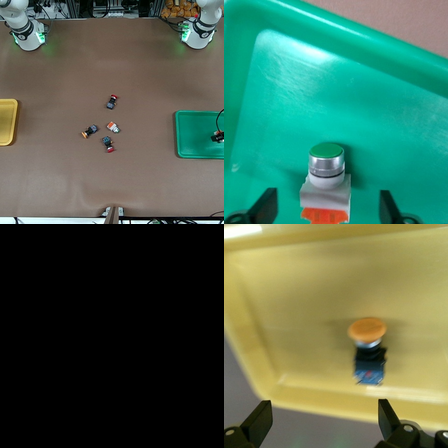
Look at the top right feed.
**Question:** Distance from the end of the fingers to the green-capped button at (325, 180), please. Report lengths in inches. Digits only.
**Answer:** 1.2

